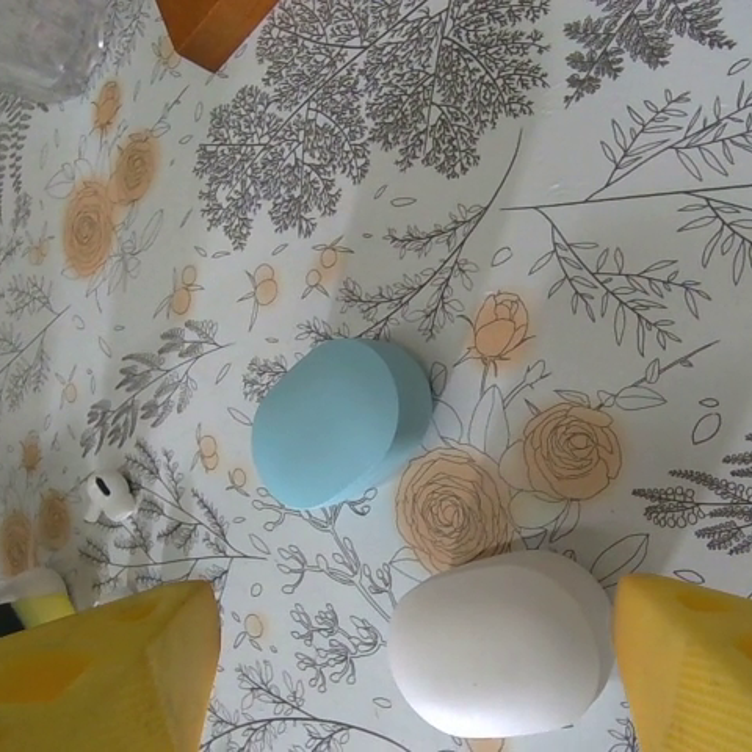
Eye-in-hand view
From the wrist camera, does the white pebble case near 498,643 show up left or right of the gripper? right
So if I just push forward from here, do I pass within 4cm of the teal pebble case near 342,420? yes
How far ahead of your fingertips is the white pebble case near 498,643, counting only the way the gripper faces in centimeters? roughly 3.6cm
How far does the teal pebble case near 342,420 lie from the point of view of this shot in centimeters? roughly 17.2cm
How much up-down offset separates the white pebble case near 498,643 from the TCP's approach line in the tool frame in centimeters? down: 4.9cm
